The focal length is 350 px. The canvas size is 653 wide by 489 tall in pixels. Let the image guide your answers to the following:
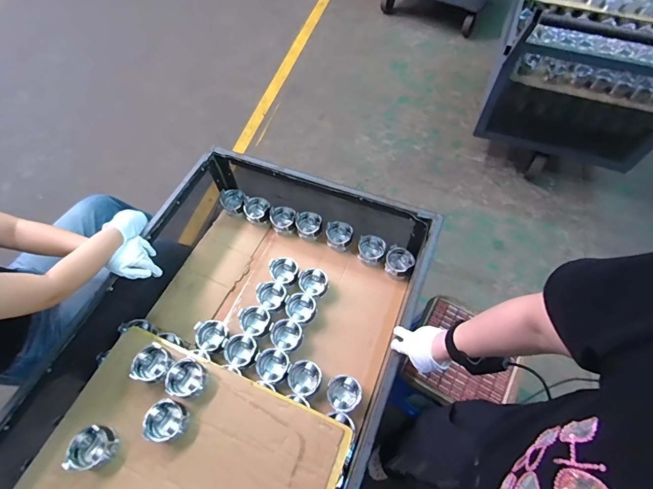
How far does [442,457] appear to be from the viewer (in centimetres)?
46.3

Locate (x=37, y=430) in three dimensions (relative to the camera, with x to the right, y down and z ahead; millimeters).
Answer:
(-699, 450, 850)

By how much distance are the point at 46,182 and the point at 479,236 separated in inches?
93.87

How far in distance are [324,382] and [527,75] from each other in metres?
1.535

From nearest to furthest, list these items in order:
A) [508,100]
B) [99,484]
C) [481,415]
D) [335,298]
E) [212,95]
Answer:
[481,415] → [99,484] → [335,298] → [508,100] → [212,95]

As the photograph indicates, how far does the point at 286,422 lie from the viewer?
2.738 feet

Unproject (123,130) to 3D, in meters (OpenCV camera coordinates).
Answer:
(-1.298, -0.730, 2.248)

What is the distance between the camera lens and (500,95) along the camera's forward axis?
1.650m

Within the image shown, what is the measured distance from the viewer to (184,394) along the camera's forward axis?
2.785ft

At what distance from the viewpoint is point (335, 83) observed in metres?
2.504

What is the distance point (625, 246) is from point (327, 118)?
5.633 ft

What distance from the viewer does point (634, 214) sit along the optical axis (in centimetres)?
178.2

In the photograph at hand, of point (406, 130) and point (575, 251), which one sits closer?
point (575, 251)

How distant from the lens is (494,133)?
1.814 meters

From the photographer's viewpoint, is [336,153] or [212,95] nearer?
[336,153]

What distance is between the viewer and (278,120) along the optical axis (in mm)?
2092

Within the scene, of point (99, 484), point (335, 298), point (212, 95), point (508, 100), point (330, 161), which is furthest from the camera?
point (212, 95)

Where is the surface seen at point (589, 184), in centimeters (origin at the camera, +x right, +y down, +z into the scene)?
(138.1, -31.7, 184.5)

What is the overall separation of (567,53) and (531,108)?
10.07 inches

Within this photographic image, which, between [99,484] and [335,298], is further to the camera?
[335,298]

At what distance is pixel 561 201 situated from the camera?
6.004 ft

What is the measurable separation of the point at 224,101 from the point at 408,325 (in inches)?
81.93

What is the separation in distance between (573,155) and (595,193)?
260 mm
